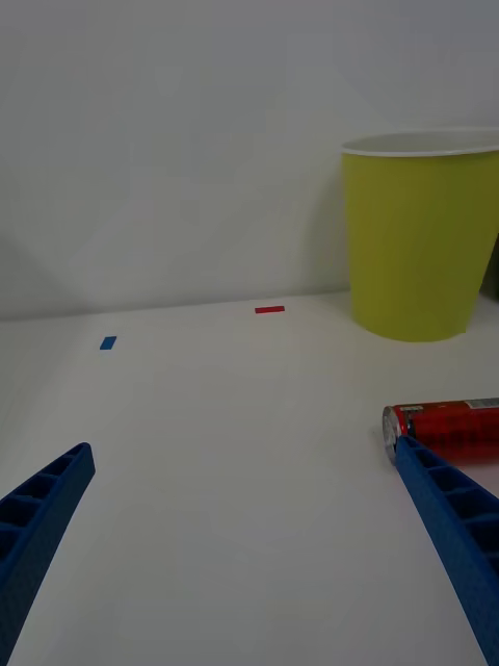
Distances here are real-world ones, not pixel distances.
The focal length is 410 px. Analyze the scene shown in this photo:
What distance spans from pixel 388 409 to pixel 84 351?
419 mm

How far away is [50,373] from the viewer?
0.538 m

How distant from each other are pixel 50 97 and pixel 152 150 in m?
0.140

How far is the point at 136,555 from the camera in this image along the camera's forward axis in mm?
304

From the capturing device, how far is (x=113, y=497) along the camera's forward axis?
353 mm

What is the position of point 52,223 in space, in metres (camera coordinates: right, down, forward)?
(-0.292, -0.167, 0.607)

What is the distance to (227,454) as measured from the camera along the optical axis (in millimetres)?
388

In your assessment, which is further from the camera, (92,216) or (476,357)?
(92,216)

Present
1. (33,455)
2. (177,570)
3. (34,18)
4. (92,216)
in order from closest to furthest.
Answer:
(177,570) < (33,455) < (34,18) < (92,216)

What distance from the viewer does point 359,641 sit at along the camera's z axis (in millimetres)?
241

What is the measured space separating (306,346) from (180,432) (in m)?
0.207

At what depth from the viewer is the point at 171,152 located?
560 mm

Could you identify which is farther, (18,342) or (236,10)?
(18,342)

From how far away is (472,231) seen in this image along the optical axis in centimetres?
43.7

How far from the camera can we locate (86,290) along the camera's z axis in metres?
0.665

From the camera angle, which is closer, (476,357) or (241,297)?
(476,357)

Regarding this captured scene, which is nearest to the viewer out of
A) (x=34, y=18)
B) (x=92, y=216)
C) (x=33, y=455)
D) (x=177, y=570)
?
(x=177, y=570)

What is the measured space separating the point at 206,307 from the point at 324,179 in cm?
26.3

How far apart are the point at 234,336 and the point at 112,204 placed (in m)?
0.264

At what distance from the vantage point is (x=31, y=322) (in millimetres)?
677

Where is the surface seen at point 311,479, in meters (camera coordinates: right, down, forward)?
(0.055, 0.125, 0.354)

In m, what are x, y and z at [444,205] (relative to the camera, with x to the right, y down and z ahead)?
(0.201, -0.132, 0.414)

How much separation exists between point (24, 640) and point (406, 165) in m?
0.490
